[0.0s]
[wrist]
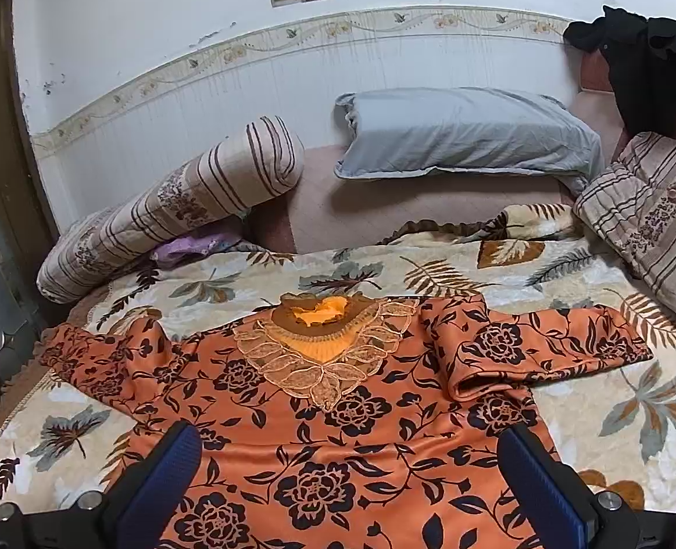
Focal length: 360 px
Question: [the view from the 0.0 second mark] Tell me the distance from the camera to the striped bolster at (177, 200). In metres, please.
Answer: 0.633 metres

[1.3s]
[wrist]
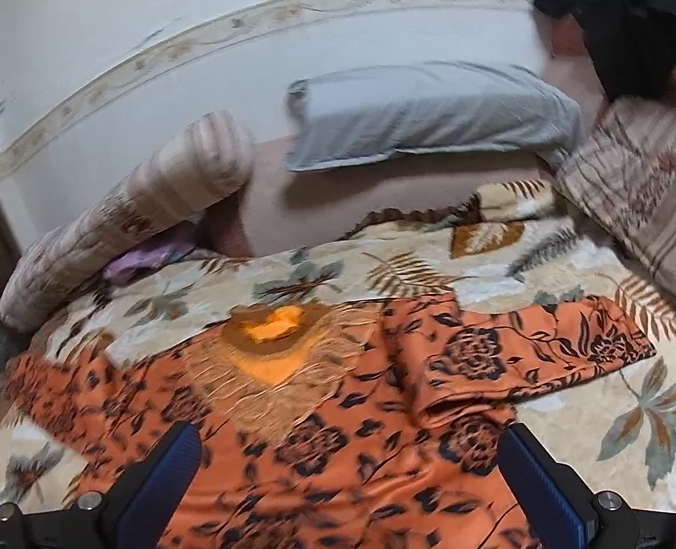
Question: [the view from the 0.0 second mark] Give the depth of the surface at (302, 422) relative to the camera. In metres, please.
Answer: 0.365 metres

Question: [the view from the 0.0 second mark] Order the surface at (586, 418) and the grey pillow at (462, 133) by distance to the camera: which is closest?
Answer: The surface at (586, 418)

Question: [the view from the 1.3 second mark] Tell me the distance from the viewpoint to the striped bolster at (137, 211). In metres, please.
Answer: 0.585 metres

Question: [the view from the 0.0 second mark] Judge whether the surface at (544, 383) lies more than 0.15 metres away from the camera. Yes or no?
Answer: Yes

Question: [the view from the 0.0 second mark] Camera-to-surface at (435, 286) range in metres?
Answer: 0.572 metres

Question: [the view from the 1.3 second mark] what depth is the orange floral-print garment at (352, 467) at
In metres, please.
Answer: 0.275 metres

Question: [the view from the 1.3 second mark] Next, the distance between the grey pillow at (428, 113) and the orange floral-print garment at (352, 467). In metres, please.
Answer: 0.574 metres

